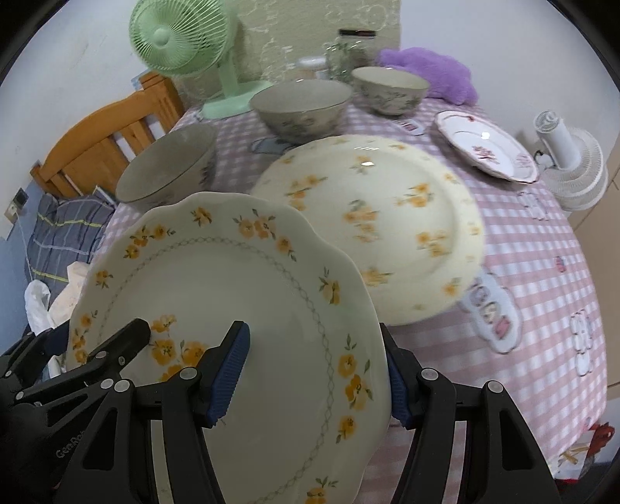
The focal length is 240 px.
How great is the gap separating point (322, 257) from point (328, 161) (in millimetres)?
157

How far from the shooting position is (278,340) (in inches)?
4.70

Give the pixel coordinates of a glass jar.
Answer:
(351, 50)

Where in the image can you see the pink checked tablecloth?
(543, 271)

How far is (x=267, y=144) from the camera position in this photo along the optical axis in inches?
11.80

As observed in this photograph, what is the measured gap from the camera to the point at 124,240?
137 millimetres

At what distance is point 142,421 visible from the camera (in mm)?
56

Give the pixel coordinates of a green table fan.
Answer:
(182, 47)

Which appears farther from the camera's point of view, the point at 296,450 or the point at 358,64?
the point at 358,64

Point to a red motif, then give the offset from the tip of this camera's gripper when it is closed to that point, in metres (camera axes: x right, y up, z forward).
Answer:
[486, 153], offset (0.271, 0.208, 0.129)

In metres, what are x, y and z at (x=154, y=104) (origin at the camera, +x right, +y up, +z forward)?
(-0.406, 0.425, 0.422)

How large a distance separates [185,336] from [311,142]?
0.721 feet

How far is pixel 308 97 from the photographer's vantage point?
273 millimetres

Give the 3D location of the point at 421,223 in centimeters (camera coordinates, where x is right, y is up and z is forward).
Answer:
(10.4, 3.9, 19.9)

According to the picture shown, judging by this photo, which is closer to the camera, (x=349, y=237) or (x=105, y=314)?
(x=105, y=314)

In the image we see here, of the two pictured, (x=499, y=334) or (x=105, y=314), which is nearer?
(x=105, y=314)

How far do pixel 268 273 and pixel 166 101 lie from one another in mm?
621

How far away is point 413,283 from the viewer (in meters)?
0.153

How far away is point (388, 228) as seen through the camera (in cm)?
20.3

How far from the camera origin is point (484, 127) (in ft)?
0.882

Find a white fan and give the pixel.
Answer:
(570,167)

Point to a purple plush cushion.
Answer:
(430, 72)

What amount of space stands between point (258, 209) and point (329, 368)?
9.2 centimetres
